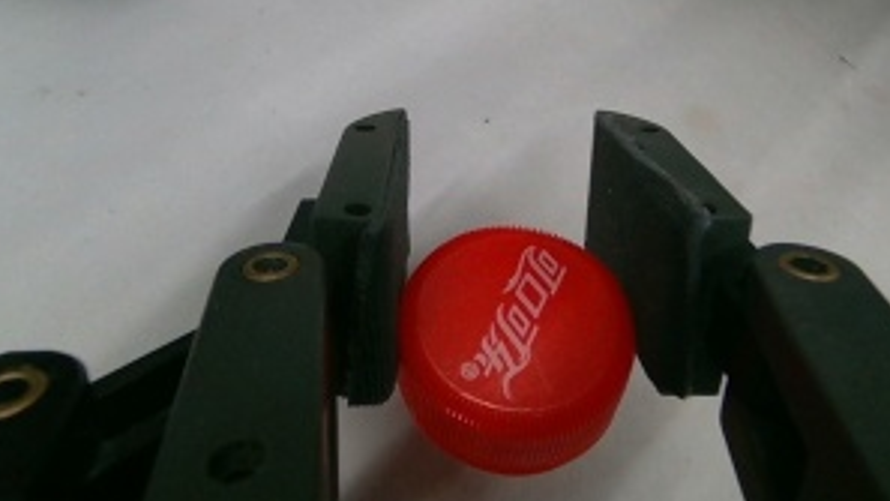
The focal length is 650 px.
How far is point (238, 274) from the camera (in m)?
0.071
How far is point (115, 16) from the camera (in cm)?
12.9
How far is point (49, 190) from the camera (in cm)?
11.0
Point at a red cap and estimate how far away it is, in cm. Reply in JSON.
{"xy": [519, 346], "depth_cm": 7.9}
